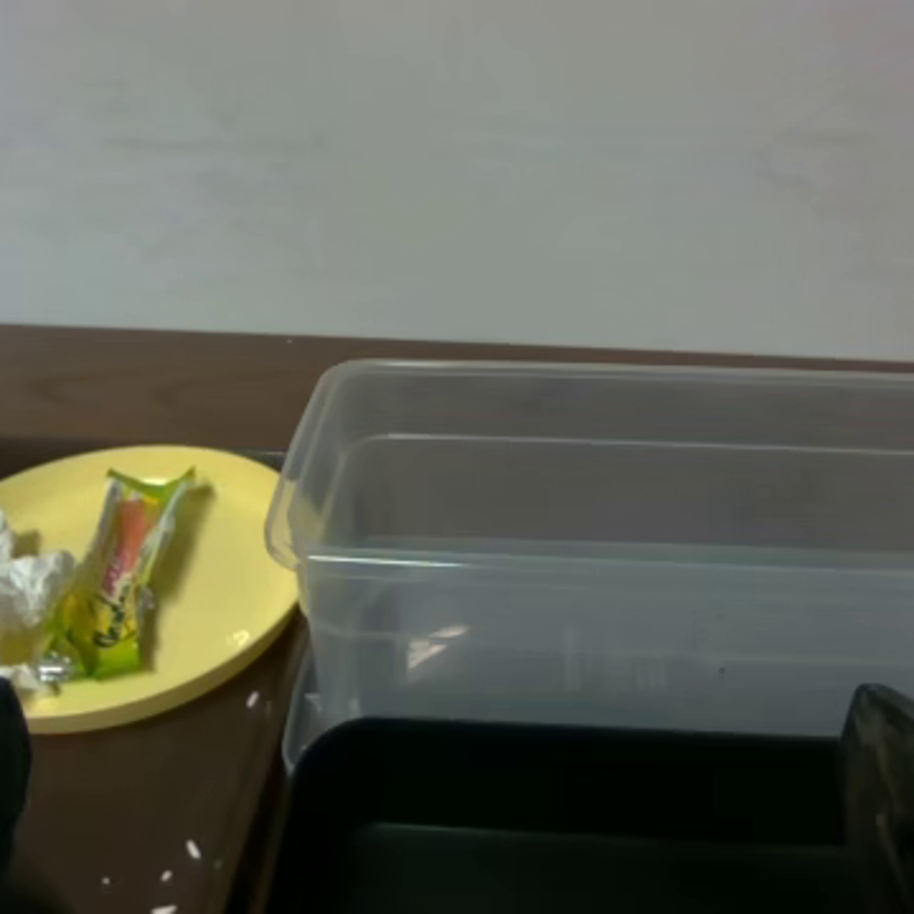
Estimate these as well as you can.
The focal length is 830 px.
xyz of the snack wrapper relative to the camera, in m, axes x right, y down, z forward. (-0.130, 0.063, 0.337)
